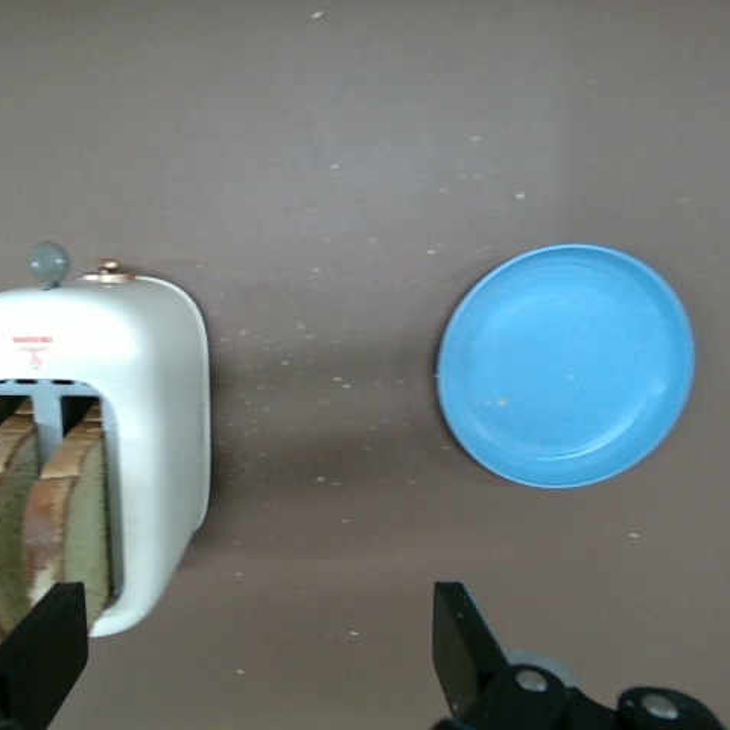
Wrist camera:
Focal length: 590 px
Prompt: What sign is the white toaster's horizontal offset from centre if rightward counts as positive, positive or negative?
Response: negative

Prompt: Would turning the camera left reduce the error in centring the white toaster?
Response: yes

